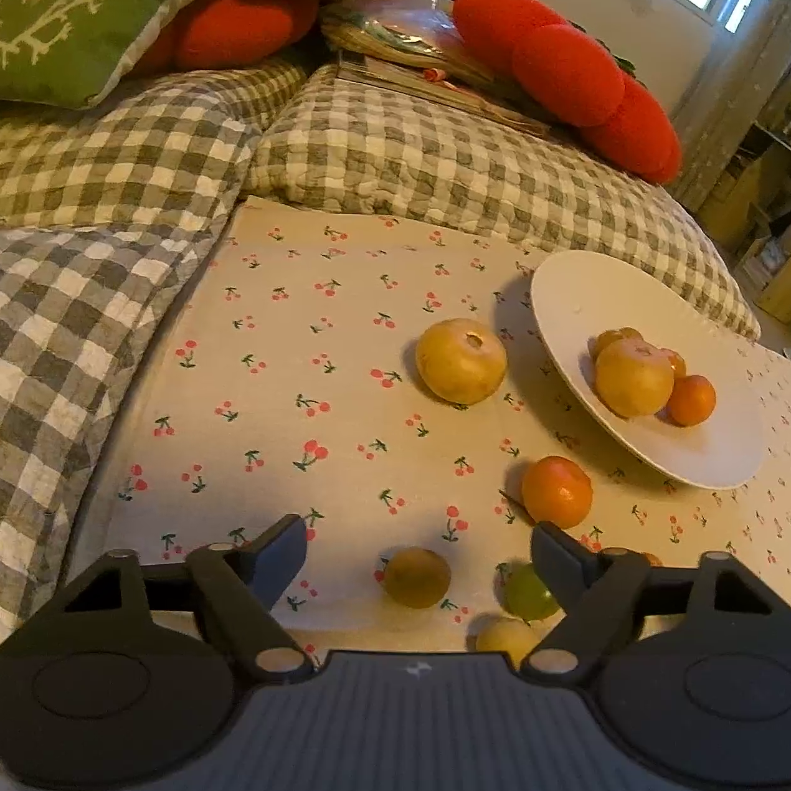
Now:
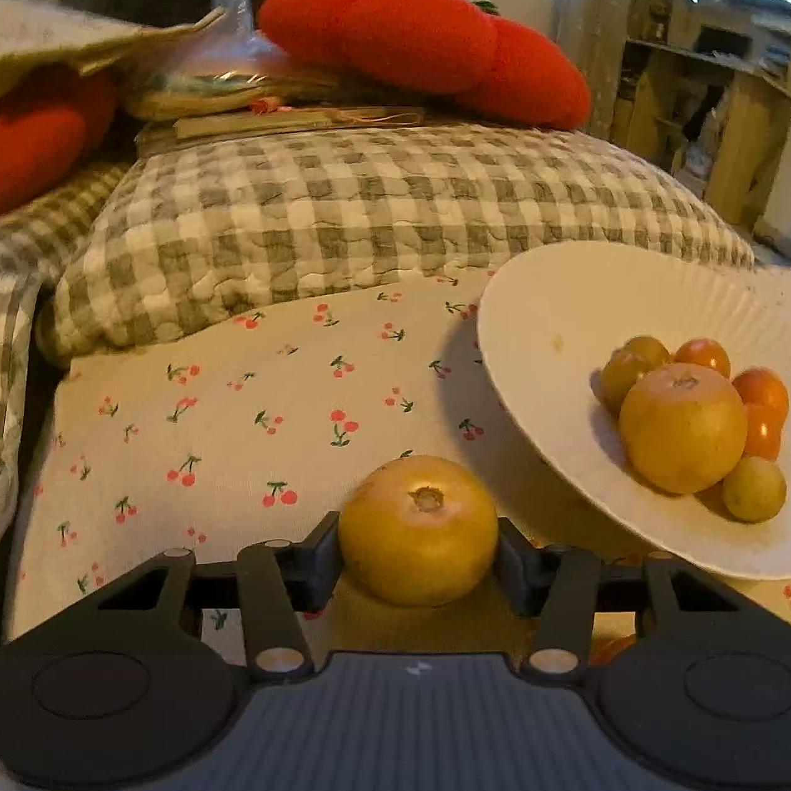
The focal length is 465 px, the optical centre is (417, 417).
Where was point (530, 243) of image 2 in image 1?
[585, 248]
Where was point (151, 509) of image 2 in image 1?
[300, 299]
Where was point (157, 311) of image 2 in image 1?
[331, 189]
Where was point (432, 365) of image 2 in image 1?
[495, 293]
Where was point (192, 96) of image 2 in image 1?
[379, 42]
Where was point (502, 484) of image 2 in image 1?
[514, 368]
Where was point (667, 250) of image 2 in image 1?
[685, 295]
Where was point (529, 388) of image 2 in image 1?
[549, 317]
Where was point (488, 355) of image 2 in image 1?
[534, 290]
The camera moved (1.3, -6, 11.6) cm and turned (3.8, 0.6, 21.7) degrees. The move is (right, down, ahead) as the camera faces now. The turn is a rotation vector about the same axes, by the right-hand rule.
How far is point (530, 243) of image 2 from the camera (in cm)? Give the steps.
In image 1: (585, 248)
Lens distortion: too large to triangulate
Estimated depth ≈ 29.0 cm
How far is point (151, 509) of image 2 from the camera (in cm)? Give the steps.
In image 1: (300, 299)
Lens distortion: too large to triangulate
Estimated depth ≈ 16.3 cm
